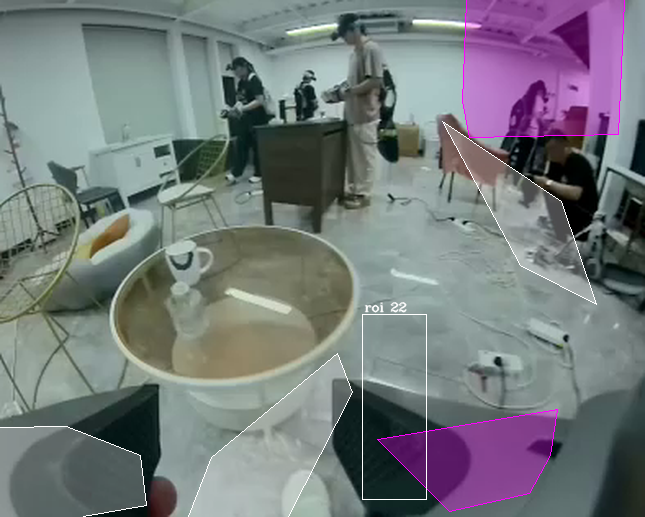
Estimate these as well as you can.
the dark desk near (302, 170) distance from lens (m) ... 1.66
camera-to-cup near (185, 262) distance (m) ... 0.49
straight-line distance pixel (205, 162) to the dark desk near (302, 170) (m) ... 2.50
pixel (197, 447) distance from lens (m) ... 0.56
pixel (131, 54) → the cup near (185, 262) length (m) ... 4.29
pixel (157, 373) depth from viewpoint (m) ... 0.34
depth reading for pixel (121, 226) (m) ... 1.14
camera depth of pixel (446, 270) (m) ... 1.51
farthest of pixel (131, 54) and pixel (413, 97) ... pixel (413, 97)
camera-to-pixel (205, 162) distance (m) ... 3.35
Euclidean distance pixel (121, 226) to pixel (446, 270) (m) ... 1.97
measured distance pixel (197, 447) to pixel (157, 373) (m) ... 0.43
